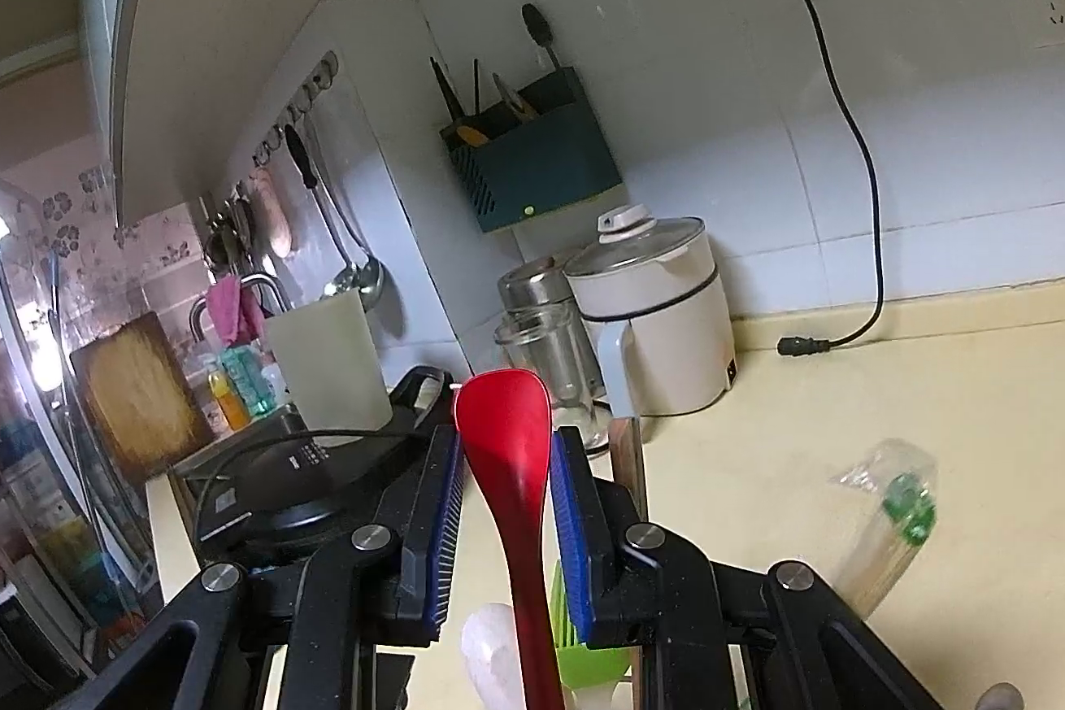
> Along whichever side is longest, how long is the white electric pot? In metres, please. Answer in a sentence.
From one end to the other, the white electric pot is roughly 0.234 meters.
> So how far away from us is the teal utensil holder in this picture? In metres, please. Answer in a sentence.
Relative to the camera, the teal utensil holder sits at a depth of 0.607 meters.
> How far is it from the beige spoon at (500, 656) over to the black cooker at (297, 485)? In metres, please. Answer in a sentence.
In the real scene, the beige spoon and the black cooker are separated by 0.404 meters, point to point.
